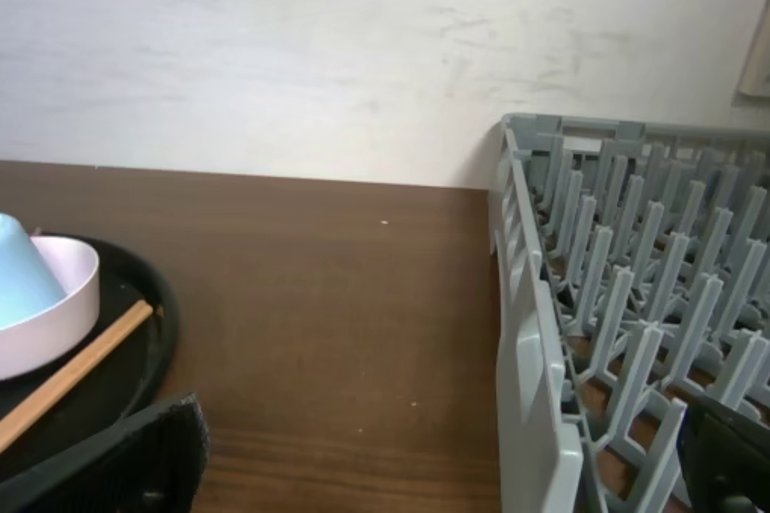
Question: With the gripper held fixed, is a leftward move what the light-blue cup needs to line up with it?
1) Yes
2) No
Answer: 2) No

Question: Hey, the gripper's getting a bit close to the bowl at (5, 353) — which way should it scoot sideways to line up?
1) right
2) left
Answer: 2) left

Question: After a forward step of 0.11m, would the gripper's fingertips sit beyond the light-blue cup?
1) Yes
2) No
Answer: 2) No

